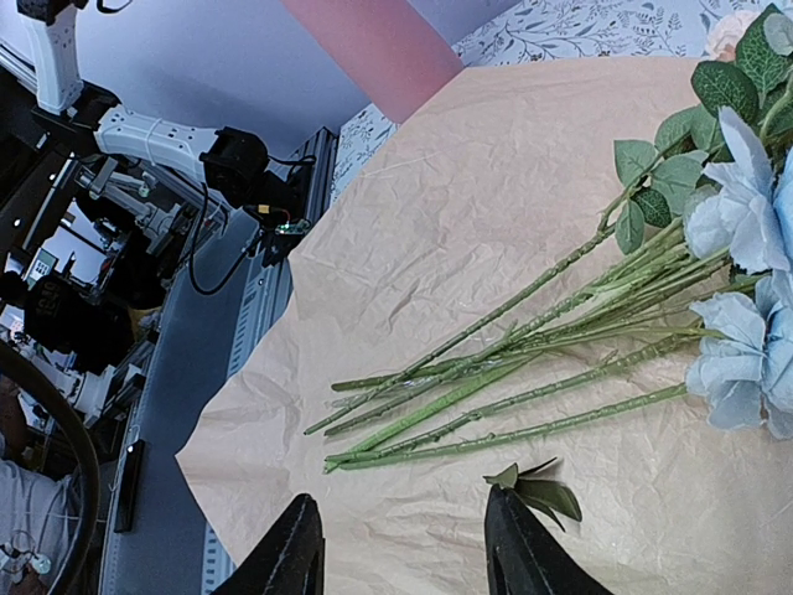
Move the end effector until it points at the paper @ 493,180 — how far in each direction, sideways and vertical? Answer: Right: 7.4 cm; up: 3.3 cm
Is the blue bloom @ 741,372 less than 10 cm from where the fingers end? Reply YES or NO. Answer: NO
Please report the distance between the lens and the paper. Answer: Roughly 31.8 cm
